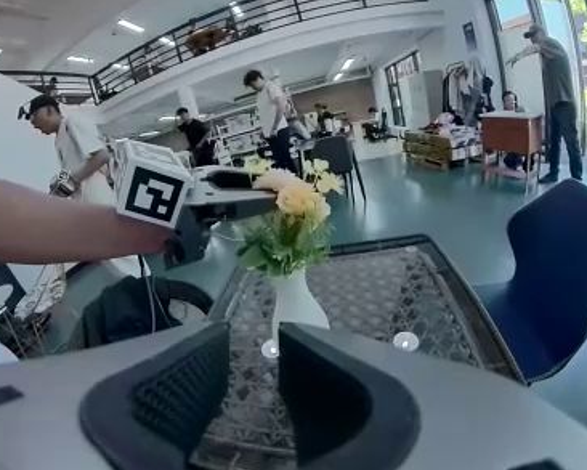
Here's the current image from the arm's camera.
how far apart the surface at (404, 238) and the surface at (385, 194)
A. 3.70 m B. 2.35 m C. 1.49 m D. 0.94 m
B.

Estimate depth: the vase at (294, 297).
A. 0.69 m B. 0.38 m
B.

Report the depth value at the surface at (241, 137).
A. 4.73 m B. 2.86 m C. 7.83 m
A.

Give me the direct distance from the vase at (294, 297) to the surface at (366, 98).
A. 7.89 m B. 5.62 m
A.

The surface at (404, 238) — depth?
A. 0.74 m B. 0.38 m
A.

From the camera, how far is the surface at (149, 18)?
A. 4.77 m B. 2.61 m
A.

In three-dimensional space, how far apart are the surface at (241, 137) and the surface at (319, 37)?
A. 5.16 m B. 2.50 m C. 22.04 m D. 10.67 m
B.

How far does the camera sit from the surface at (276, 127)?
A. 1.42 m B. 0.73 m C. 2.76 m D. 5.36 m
C.

